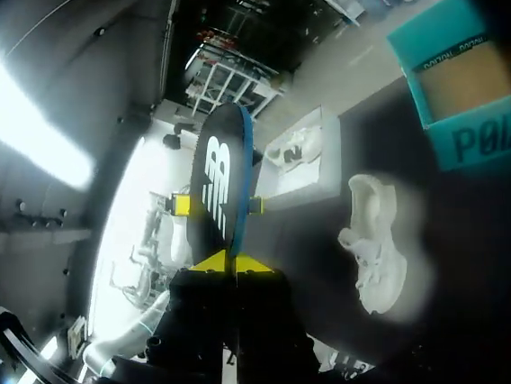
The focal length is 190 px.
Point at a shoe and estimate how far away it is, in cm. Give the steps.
Position in the image: (302, 148)
Opposite edges: (290, 137), (307, 162)
Size in pixels = √((307 − 290)² + (162 − 137)²) = 30 px
True size ≈ 11.2 cm
Depth = focal length × true size / size in pixels = 190 × 11.2 / 30 = 70.9 cm
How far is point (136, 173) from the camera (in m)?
4.252
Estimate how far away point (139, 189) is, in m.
4.200
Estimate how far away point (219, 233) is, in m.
0.134
